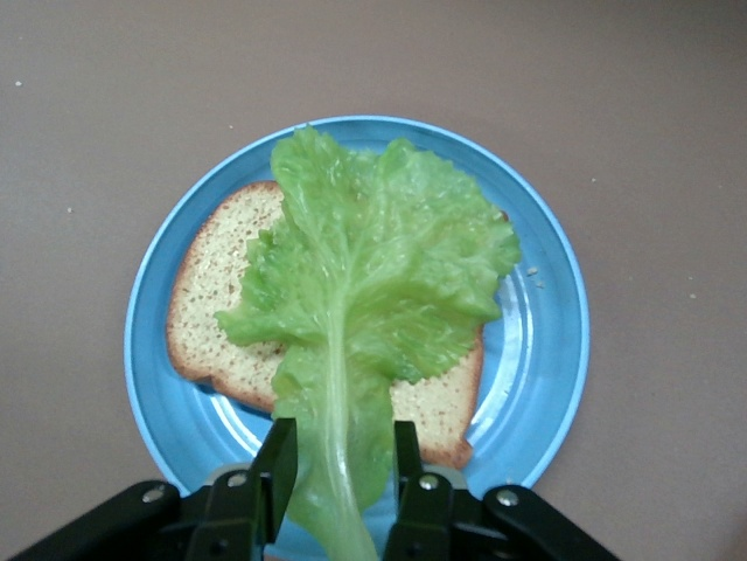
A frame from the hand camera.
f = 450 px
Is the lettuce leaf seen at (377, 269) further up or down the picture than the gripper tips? Up.
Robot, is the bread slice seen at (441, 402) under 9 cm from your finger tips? Yes.
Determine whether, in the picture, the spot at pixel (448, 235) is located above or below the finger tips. Above.
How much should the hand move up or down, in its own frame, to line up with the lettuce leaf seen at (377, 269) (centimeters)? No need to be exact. Up 6 cm.
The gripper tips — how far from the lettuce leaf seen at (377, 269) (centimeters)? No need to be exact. Approximately 7 cm.
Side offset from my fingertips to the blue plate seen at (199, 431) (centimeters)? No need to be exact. Left 7 cm.
